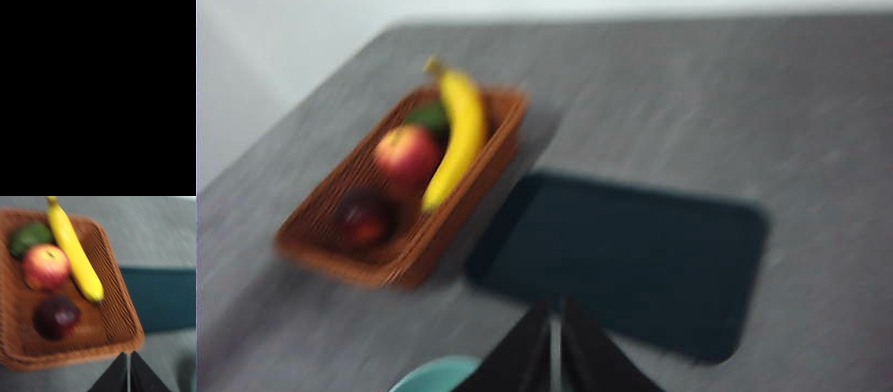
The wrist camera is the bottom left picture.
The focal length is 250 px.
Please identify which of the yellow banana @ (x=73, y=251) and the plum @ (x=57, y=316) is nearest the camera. the plum
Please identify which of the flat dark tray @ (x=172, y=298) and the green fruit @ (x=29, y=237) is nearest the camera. the green fruit
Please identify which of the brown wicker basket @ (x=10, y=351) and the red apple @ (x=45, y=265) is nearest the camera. the brown wicker basket
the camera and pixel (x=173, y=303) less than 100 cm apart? yes
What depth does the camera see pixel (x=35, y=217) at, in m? 0.470 m
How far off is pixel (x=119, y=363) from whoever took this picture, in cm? 10.7 cm
